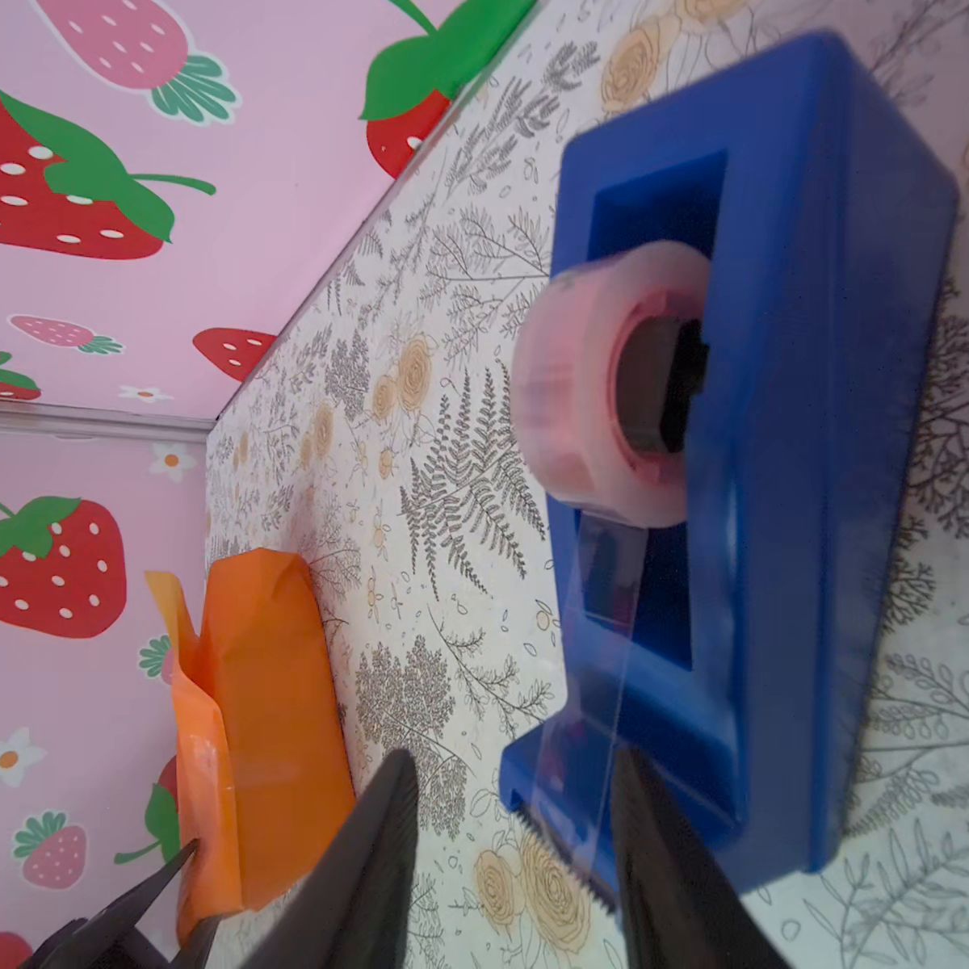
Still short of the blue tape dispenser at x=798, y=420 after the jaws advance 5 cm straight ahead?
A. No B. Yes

A.

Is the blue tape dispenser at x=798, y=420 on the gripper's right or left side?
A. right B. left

A.

